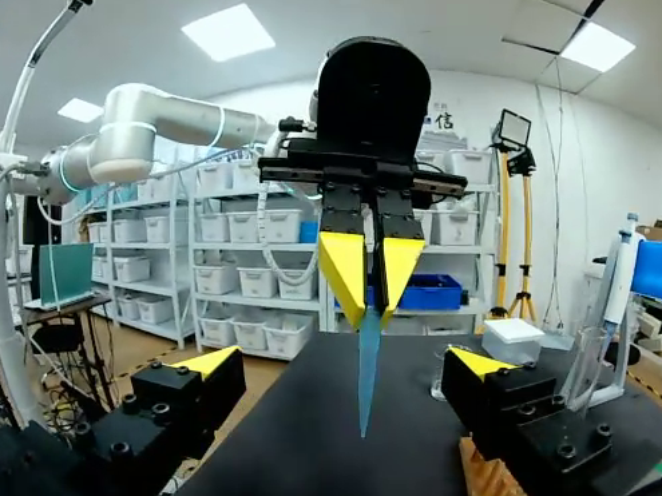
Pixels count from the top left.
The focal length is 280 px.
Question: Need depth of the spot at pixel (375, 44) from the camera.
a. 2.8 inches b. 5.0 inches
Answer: b

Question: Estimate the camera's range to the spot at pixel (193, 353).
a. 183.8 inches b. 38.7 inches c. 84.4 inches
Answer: c

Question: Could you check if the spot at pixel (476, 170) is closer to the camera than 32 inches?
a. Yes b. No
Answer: b

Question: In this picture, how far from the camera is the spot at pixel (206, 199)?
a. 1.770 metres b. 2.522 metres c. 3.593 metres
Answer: b

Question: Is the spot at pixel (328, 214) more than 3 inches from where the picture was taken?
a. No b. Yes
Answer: b

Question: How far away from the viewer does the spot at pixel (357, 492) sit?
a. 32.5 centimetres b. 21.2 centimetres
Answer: b

